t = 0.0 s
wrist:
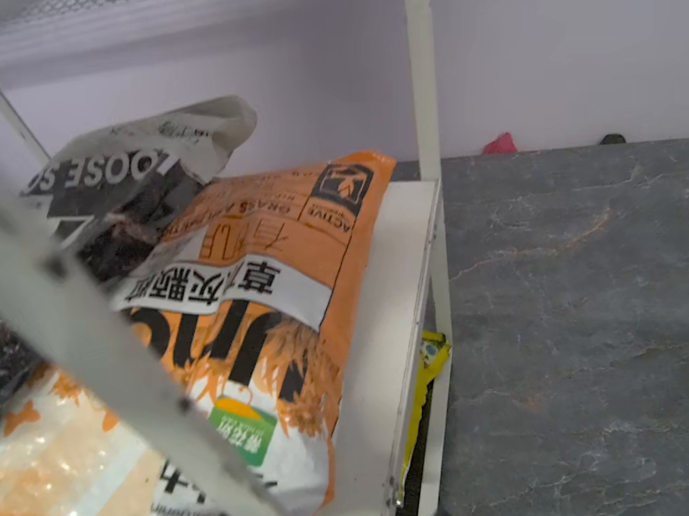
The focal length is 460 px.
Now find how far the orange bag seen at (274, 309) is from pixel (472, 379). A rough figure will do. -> 25 centimetres.
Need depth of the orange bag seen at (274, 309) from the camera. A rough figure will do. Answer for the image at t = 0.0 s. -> 16 centimetres.
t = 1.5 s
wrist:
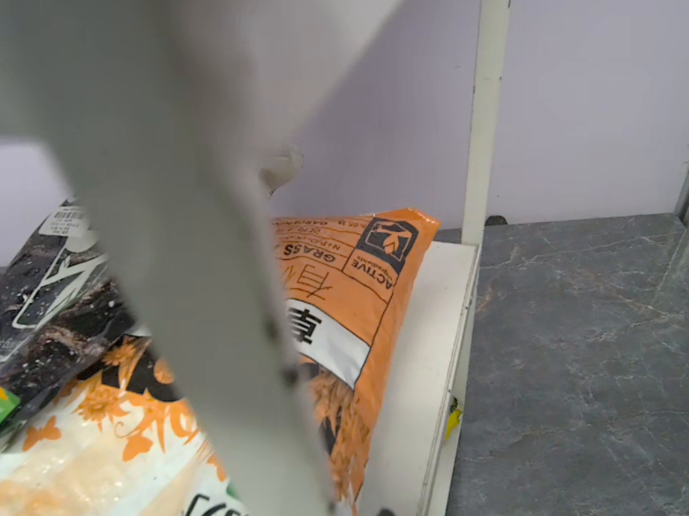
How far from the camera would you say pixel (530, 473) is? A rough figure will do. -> 34 centimetres.
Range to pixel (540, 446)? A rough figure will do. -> 35 centimetres.
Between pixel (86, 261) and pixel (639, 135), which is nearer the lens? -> Pixel (86, 261).
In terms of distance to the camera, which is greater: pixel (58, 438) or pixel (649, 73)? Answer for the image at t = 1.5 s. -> Pixel (649, 73).
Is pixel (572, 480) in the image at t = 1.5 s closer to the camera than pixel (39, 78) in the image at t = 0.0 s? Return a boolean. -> True
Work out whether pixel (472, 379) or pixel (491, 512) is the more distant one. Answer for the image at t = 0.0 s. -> Pixel (472, 379).
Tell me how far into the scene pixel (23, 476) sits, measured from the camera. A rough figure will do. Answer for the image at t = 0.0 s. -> 15 centimetres.
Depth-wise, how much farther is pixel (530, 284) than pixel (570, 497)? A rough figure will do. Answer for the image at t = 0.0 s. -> 12 centimetres.
